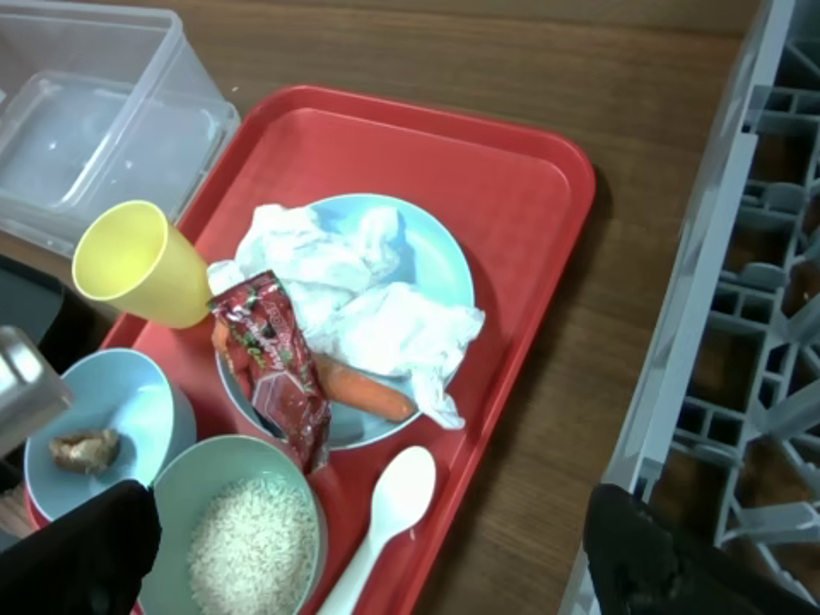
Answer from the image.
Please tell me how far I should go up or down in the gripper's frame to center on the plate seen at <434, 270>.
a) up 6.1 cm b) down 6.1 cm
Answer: b) down 6.1 cm
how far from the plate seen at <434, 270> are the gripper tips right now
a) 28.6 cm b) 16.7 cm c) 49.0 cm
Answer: a) 28.6 cm
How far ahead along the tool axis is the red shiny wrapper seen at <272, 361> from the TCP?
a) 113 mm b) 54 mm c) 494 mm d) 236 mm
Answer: d) 236 mm
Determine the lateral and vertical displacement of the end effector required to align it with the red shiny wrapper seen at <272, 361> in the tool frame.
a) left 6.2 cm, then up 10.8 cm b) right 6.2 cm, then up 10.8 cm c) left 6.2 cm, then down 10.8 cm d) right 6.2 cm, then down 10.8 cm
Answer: c) left 6.2 cm, then down 10.8 cm
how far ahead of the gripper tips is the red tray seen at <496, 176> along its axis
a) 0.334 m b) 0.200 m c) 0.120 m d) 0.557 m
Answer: a) 0.334 m
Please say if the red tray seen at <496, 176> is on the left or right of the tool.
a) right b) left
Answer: a) right
